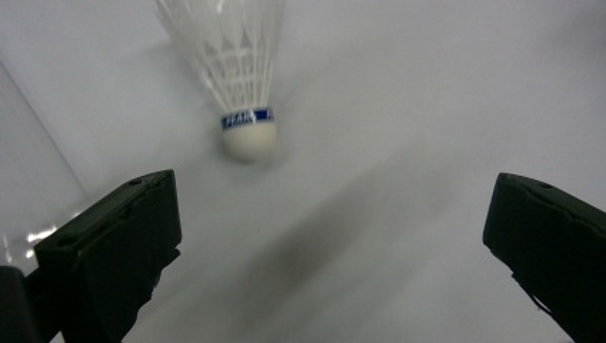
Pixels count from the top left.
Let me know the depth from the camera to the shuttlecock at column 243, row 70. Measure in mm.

174

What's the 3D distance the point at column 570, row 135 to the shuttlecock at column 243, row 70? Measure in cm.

19.4

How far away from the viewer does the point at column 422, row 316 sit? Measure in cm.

15.5

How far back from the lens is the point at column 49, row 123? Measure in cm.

16.0

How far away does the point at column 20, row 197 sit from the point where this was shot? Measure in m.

0.151

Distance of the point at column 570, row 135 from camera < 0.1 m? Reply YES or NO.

NO

